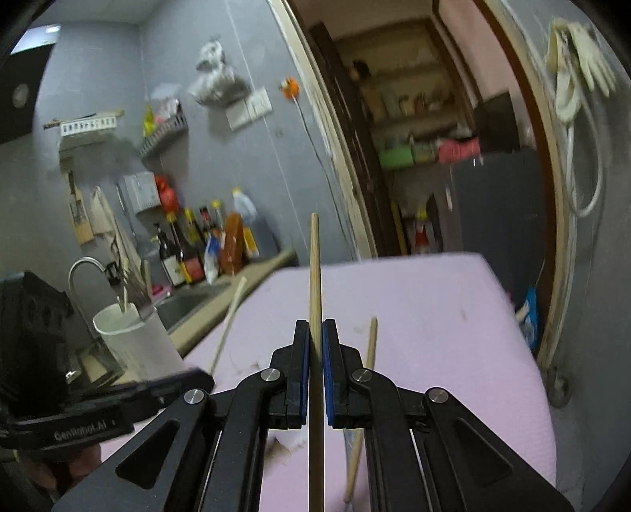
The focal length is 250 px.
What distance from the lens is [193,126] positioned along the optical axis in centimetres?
78.6

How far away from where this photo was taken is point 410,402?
2.33 inches

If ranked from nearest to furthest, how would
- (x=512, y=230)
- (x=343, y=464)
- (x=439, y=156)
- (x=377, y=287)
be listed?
(x=343, y=464), (x=377, y=287), (x=512, y=230), (x=439, y=156)

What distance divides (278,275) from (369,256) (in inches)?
12.50

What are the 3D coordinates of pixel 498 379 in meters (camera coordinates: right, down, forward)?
(0.164, 0.108, 0.153)

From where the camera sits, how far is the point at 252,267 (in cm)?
75.6

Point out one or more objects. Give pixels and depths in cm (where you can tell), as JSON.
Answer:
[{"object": "white utensil holder", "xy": [138, 341], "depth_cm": 20.9}, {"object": "pale chopstick", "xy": [230, 321], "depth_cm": 44.4}, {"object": "faucet", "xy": [89, 259]}, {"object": "doorway", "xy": [434, 137], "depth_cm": 156.0}]

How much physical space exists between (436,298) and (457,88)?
1.846m

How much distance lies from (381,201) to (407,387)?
1323 millimetres

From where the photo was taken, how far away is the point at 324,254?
80.1 centimetres

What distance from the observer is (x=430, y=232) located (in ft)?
5.143

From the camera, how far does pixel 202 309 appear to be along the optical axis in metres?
0.545

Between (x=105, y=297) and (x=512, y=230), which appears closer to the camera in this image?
(x=105, y=297)

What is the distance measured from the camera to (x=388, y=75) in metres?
1.501

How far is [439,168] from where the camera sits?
103.1cm

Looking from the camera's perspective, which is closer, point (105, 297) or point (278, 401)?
point (278, 401)

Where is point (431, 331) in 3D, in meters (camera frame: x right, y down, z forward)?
(0.136, 0.086, 0.254)

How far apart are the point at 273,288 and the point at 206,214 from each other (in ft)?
1.711
